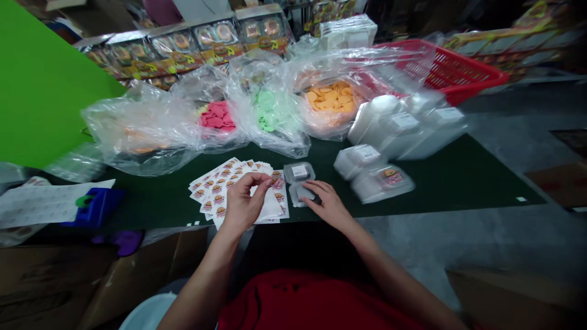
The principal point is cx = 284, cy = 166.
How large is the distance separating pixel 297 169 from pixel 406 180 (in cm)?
25.4

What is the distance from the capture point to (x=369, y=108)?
38.2 centimetres

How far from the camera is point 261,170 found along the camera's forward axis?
500 millimetres

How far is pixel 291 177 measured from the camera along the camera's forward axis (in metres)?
0.442

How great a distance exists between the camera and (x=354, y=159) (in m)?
0.359

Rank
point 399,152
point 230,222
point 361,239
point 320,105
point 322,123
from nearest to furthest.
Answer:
point 230,222, point 361,239, point 399,152, point 322,123, point 320,105

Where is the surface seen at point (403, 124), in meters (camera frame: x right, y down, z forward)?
(0.254, -0.120, 0.311)

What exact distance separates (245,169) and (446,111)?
550 millimetres

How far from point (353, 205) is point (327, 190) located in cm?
86.8

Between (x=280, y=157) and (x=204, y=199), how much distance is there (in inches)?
12.25

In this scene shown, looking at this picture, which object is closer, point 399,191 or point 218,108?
point 399,191

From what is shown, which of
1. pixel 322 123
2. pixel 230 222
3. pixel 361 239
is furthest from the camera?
pixel 322 123

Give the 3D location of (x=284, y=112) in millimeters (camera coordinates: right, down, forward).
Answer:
(0, -247, 500)

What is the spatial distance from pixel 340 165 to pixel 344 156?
40mm

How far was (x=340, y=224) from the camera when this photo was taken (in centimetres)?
30.7

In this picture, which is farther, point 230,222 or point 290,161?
point 290,161

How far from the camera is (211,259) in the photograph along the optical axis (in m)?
0.235

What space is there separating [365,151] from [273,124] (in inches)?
11.65

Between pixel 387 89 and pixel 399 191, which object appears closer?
pixel 399 191

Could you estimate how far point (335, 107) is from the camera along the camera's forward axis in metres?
0.578

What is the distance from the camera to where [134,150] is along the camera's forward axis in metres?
0.588

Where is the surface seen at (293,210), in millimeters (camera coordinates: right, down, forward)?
(24, 165, 416)

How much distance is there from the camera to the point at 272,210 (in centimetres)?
41.5
